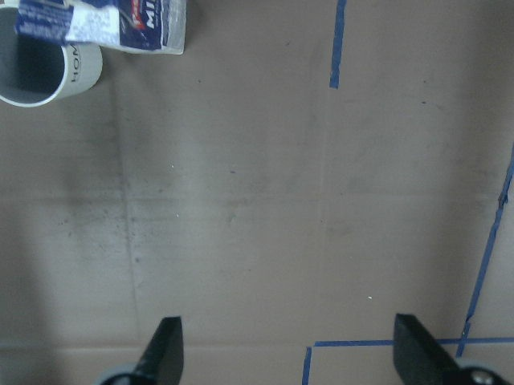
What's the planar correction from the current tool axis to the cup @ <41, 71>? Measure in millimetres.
245 millimetres to the left / 162 millimetres up
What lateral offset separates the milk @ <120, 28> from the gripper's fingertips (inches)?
3.9 inches to the left
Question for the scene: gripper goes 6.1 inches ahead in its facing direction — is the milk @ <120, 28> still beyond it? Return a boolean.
false
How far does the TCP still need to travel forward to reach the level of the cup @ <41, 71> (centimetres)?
about 24.9 centimetres
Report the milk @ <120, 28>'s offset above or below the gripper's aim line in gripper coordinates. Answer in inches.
6.0 inches up
